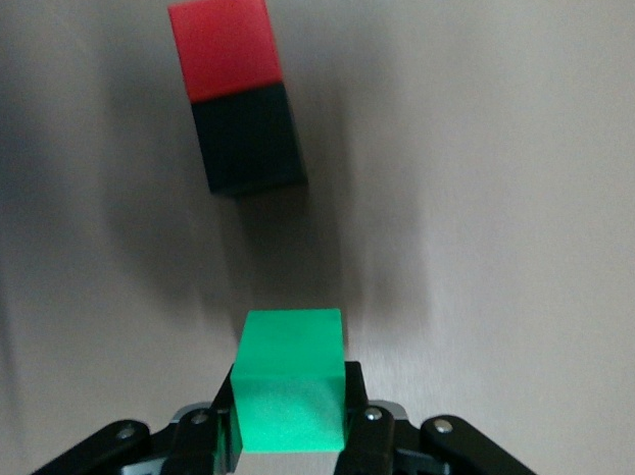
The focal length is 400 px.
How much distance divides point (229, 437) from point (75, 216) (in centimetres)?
12.1

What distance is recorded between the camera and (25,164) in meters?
0.18

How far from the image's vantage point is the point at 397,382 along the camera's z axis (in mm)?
176

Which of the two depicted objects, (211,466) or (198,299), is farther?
(198,299)

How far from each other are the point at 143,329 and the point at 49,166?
0.08m

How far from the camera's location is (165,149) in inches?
6.83

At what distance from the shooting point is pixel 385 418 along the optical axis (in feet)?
0.37

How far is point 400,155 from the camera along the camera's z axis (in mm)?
171

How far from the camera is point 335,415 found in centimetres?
12.4

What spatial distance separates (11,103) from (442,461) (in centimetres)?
21.8

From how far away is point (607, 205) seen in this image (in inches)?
6.65

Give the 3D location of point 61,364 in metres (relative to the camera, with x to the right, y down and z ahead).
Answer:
(-0.118, 0.058, 0.181)

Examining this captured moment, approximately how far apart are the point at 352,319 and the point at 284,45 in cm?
12.3

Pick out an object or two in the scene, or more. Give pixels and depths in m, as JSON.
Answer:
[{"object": "green cube", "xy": [291, 393], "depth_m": 0.124}]

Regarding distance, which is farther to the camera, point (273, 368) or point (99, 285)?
point (99, 285)

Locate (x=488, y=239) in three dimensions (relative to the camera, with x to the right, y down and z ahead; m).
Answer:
(0.075, 0.001, 0.171)

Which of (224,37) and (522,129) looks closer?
(224,37)

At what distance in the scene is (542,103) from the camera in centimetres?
16.7
